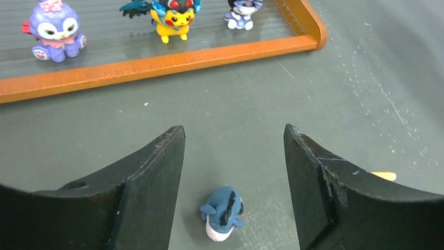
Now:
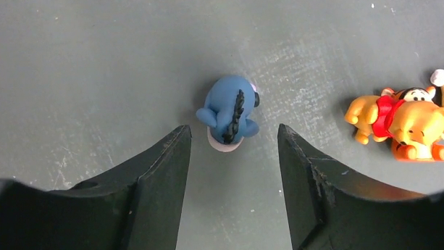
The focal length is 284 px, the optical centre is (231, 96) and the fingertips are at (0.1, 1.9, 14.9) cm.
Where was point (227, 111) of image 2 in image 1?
[224, 202]
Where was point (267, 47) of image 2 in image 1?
[243, 168]
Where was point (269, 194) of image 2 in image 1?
out of view
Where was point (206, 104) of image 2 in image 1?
[207, 205]
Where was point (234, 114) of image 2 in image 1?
[228, 204]
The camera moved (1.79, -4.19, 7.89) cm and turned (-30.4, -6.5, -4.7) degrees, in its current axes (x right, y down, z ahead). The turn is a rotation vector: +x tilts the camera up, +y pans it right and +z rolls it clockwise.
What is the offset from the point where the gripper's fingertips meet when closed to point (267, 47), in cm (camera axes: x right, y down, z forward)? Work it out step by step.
In image 1: (243, 168)
Lens distortion: small
Corrected for the turn = (243, 168) rotated by (30.4, 6.5, 4.7) degrees = (277, 16)
Disparity in y = 16 − 47 = -31 px
Pixels from centre = 16 − 96 = -80 px
Depth = (focal length × move down − pixels from centre × move ahead) ÷ disparity = (284 × (-4.19) − (-80) × 7.89) ÷ (-31) = (-1189.96 − (-631.2)) ÷ (-31) = -558.76 ÷ (-31) = 18.0 cm
Right of the camera = (x − centre x) × depth ÷ focal length = (267 − 231) × 18.0 ÷ 284 = 2.3 cm
Down from the camera = (y − centre y) × depth ÷ focal length = (47 − 96) × 18.0 ÷ 284 = -3.1 cm
Offset = (right, down, depth) − fingertips = (2.3, -3.1, 18.0) − (0.1, 1.9, 14.9) = (2.2, -5.0, 3.1) cm
Between the fingers? no
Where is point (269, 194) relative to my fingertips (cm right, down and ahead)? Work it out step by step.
In image 1: out of view, so can't triangulate
Depth ≈ 17.9 cm
Right of the camera = (x − centre x) × depth ÷ focal length = (269 − 231) × 17.9 ÷ 284 = 2.4 cm
Down from the camera = (y − centre y) × depth ÷ focal length = (194 − 96) × 17.9 ÷ 284 = 6.2 cm
Offset = (right, down, depth) − fingertips = (2.4, 6.2, 17.9) − (0.1, 1.9, 14.9) = (2.3, 4.3, 3.0) cm
Between the fingers? no
